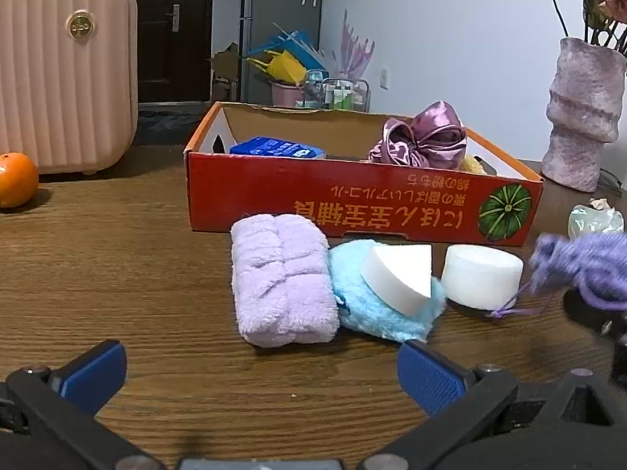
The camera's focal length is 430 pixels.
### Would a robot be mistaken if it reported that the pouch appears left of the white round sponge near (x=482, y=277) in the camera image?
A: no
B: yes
B

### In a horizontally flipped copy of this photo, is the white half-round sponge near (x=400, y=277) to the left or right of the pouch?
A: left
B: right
B

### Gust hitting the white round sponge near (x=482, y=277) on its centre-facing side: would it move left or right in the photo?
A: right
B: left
A

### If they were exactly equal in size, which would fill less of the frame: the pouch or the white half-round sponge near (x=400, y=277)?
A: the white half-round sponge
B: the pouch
A

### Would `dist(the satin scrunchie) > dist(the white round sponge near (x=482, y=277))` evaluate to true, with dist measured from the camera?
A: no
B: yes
B

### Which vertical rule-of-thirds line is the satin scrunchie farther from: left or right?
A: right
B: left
B

